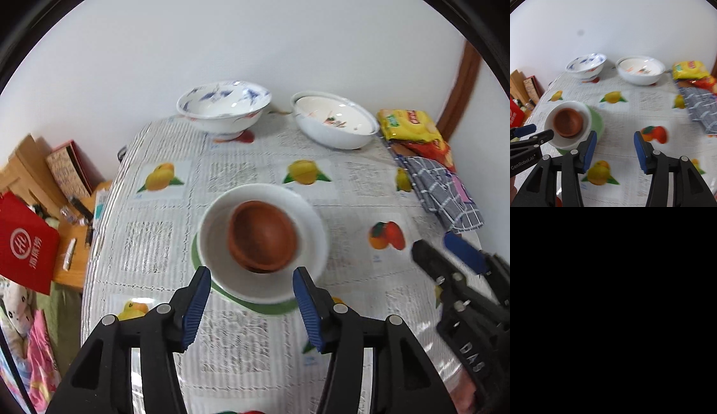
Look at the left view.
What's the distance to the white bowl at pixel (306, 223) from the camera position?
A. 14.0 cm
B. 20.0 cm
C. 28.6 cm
B.
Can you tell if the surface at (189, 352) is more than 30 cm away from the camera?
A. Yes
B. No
B.
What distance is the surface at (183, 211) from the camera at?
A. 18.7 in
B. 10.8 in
B.
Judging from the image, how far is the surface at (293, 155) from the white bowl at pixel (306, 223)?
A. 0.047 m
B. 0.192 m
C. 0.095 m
B.
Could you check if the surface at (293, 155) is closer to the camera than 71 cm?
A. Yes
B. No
A.
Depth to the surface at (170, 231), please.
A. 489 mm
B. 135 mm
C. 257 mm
C.
